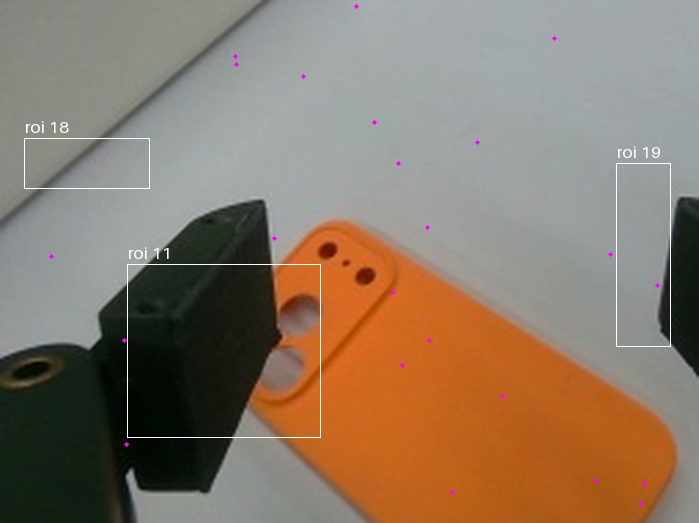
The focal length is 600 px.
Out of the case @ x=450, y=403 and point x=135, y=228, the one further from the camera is point x=135, y=228.
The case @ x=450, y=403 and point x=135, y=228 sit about 17.4 cm from each other.
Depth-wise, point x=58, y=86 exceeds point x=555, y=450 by 12.4 cm.
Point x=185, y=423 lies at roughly 7.6 cm from the camera.
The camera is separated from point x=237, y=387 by 8.9 cm.
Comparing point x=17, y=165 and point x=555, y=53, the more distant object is point x=17, y=165.
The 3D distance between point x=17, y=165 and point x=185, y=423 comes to 26.6 cm.
